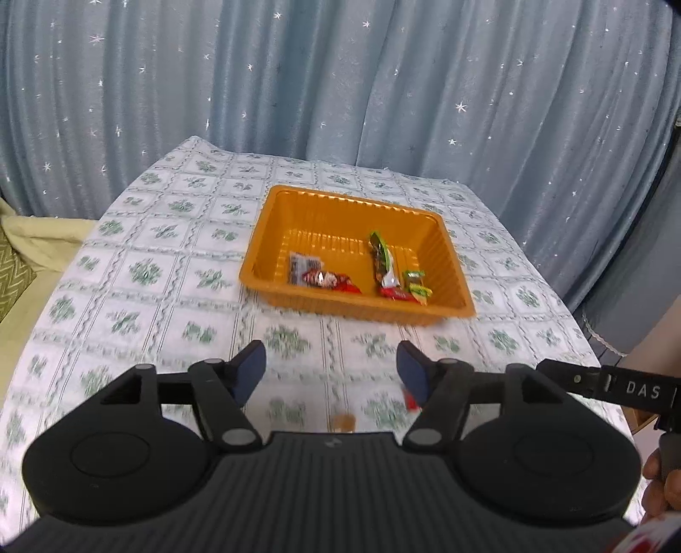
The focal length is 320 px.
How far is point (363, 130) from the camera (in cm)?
74.5
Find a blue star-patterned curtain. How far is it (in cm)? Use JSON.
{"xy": [341, 85], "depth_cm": 65.0}
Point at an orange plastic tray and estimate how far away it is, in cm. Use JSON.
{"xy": [430, 221], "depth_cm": 48.7}
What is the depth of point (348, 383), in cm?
32.3
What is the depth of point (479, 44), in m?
0.59
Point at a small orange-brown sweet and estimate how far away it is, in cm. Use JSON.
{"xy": [344, 422], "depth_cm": 28.1}
